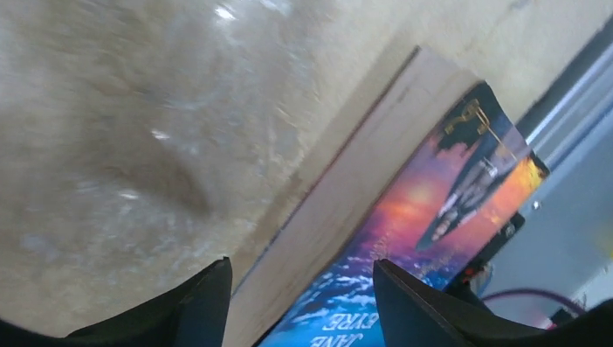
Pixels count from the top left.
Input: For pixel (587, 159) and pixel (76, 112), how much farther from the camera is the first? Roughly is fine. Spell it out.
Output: twenty centimetres
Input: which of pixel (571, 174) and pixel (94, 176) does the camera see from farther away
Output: pixel (571, 174)
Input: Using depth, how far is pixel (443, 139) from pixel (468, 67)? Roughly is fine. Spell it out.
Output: five centimetres
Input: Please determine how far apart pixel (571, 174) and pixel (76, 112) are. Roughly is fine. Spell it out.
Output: thirty-six centimetres
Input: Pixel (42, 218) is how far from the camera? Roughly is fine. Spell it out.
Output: thirteen centimetres
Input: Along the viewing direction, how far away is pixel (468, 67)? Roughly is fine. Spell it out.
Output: nineteen centimetres
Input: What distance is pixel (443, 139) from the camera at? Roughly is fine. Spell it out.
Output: sixteen centimetres
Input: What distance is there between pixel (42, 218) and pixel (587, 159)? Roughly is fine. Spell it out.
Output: thirty-eight centimetres
